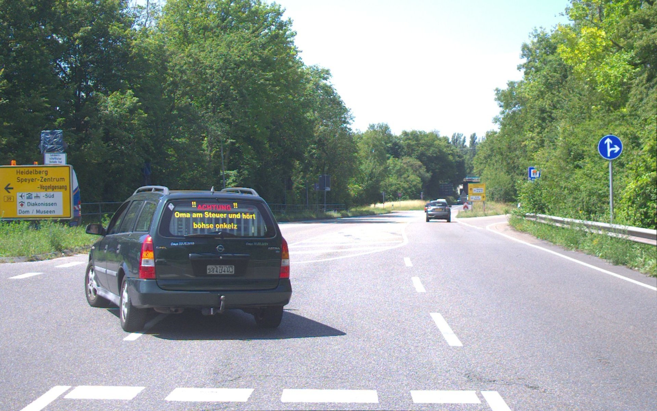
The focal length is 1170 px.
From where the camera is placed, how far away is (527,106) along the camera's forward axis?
70.0m

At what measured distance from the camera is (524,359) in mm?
10515

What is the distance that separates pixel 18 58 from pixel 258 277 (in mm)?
42628

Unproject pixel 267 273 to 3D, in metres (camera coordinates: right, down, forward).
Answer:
(-0.58, 0.70, 11.51)

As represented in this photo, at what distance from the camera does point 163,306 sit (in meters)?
11.1

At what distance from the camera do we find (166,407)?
321 inches

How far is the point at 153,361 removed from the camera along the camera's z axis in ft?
33.2

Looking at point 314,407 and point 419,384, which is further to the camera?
point 419,384

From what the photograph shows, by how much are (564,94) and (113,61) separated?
23860 mm

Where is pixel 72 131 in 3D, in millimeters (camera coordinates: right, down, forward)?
(-11595, -3160, 53608)

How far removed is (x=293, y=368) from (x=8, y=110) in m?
44.5

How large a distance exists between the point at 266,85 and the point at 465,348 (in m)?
66.5

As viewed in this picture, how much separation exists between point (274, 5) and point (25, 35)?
2566 cm

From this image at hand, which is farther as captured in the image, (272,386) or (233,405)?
(272,386)

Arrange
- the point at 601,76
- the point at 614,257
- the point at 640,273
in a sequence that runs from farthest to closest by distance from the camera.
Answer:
the point at 601,76 → the point at 614,257 → the point at 640,273

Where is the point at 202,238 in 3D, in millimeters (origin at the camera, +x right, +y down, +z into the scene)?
(-1231, 363, 11668)

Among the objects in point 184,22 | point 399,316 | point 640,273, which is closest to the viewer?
point 399,316

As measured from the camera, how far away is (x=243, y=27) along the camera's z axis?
74327 millimetres

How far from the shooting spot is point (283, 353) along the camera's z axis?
10792 millimetres

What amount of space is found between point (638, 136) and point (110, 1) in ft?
120

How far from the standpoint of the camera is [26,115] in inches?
2024

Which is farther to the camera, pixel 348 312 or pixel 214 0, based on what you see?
pixel 214 0

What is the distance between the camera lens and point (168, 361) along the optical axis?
10.1 metres
